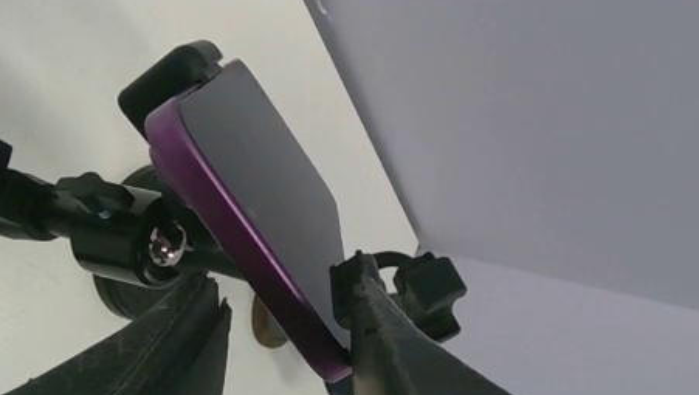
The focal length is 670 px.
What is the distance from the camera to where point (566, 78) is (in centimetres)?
58.3

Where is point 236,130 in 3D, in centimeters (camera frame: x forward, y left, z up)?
(16.2, 2.8, 1.6)

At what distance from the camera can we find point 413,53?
24.69 inches

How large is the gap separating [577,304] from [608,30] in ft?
1.535

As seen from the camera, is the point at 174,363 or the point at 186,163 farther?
the point at 186,163

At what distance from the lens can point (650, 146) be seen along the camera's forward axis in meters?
0.618

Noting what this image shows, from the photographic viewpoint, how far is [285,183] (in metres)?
0.179

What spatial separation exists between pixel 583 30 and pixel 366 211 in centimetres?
32.9

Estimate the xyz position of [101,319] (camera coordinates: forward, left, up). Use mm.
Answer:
(439, 167, -82)

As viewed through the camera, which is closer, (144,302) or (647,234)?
(144,302)

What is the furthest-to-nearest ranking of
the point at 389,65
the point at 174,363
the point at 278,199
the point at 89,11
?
1. the point at 389,65
2. the point at 89,11
3. the point at 278,199
4. the point at 174,363

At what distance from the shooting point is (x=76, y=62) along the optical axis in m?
0.387

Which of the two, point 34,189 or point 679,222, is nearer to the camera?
point 34,189

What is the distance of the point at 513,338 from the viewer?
2.932 ft

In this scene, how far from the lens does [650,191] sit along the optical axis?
26.60 inches

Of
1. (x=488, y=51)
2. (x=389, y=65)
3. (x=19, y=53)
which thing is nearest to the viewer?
(x=19, y=53)

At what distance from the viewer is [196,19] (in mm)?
472

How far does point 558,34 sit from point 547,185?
0.746 feet

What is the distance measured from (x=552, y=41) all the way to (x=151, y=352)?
0.516 metres

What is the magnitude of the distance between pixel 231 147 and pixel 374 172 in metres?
0.634

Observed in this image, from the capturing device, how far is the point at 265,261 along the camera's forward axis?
135mm

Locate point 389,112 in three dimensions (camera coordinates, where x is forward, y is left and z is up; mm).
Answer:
(727, -42, 91)
